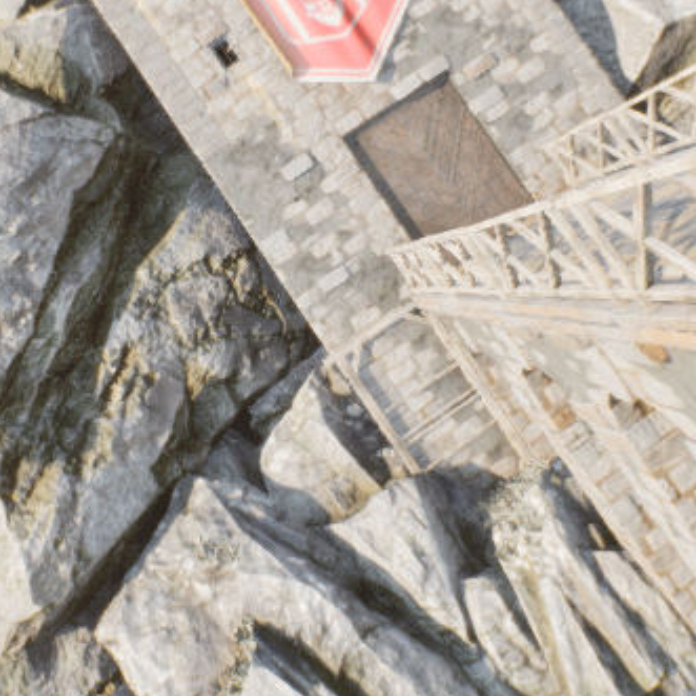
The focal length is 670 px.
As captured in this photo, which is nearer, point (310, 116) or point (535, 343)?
point (535, 343)

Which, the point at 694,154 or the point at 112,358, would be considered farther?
the point at 112,358

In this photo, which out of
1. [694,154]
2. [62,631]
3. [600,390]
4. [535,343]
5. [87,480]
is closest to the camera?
[694,154]

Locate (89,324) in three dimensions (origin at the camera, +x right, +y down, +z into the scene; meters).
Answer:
(-6.17, -0.58, 15.51)

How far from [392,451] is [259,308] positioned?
464cm

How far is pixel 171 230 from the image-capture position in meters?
16.5

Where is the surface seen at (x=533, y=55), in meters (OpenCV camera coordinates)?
(4.34, -6.94, 15.52)

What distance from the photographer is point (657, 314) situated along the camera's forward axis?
19.2ft

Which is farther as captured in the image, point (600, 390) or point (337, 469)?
point (337, 469)

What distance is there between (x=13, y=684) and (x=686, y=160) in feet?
54.9

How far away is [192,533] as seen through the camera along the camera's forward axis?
15283 millimetres

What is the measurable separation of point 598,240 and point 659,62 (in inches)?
499

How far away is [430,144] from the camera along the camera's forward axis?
15649mm

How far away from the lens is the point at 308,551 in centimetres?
1512

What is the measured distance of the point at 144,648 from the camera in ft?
47.9

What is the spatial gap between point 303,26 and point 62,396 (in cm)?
1020

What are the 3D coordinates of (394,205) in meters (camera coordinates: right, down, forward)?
(1.04, -3.42, 15.69)

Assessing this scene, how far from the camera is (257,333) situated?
16.8 m

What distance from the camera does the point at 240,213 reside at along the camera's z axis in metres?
15.1

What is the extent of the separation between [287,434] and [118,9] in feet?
35.8

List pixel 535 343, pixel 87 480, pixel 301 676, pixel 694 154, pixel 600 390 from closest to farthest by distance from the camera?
pixel 694 154
pixel 600 390
pixel 535 343
pixel 301 676
pixel 87 480

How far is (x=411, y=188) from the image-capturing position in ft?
51.5

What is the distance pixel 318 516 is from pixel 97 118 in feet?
36.4
